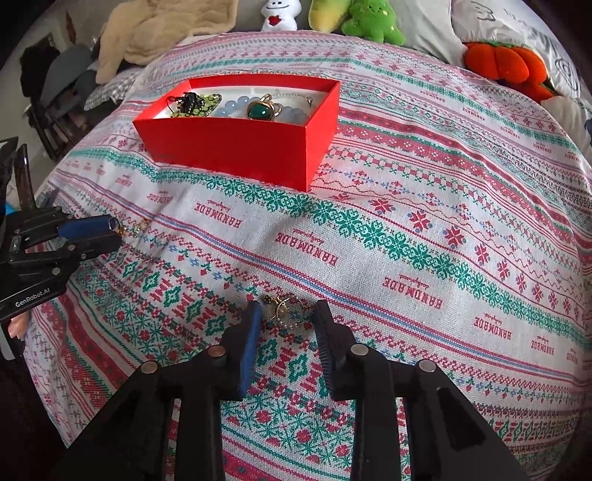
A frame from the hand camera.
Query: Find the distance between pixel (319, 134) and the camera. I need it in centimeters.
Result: Pixel (319, 134) sits 15.6 centimeters from the camera.
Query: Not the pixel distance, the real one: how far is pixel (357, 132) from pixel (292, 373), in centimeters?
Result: Measured point to point, pixel (357, 132) and pixel (292, 373) are 22.3 centimeters apart.
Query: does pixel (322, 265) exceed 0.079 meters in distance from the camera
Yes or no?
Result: yes
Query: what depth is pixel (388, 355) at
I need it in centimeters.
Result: In this image, the depth of pixel (388, 355) is roughly 11.4 centimeters.
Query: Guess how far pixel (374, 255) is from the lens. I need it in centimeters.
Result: Seen from the camera, pixel (374, 255) lies at a depth of 13.8 centimeters.
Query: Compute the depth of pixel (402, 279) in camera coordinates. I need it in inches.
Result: From where the picture was taken, pixel (402, 279) is about 5.1 inches away.
